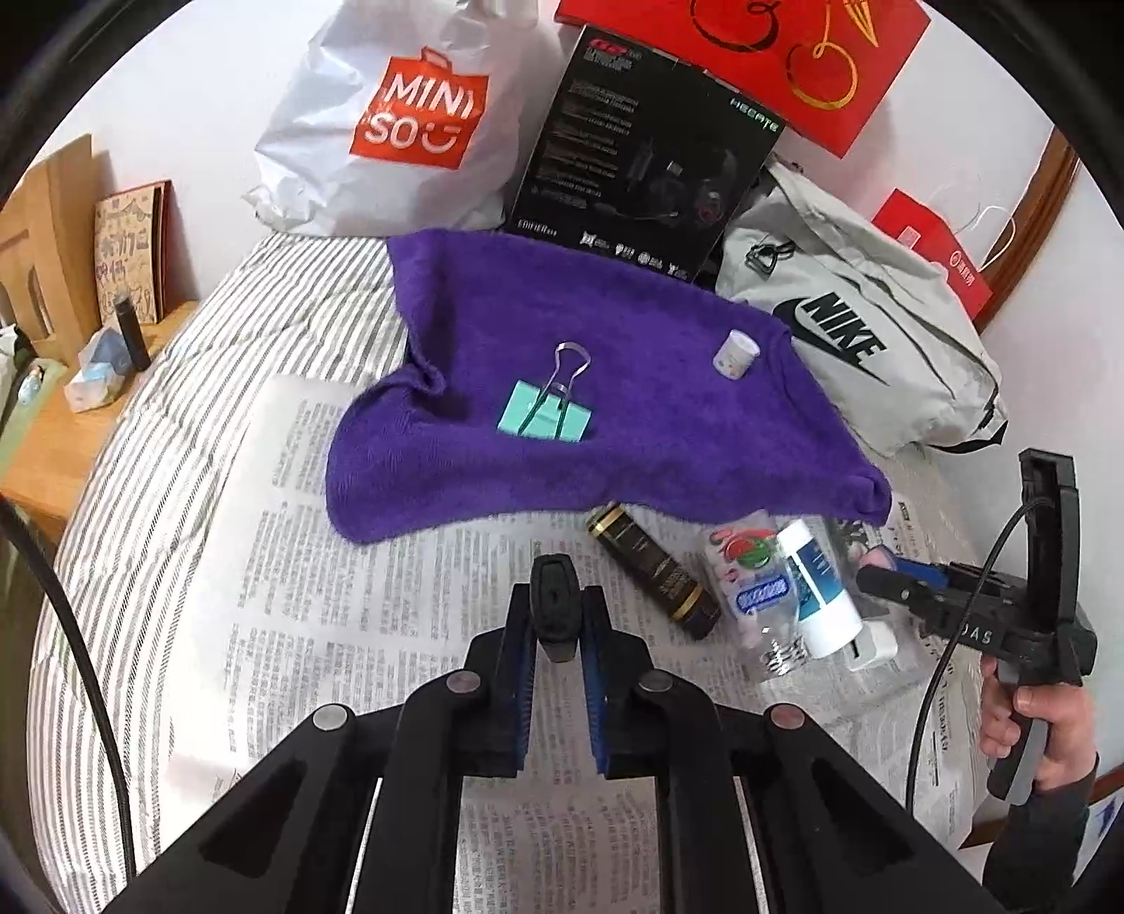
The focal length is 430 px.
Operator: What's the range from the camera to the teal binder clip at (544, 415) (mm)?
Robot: 215 mm
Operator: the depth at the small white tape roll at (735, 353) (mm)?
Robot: 314 mm
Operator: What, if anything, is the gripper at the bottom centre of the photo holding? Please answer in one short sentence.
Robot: The gripper is not holding anything.
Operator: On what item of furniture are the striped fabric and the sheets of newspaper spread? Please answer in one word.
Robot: Bed
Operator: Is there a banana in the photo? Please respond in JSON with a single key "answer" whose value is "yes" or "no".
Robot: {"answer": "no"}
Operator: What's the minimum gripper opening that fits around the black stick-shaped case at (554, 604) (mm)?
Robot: 13 mm
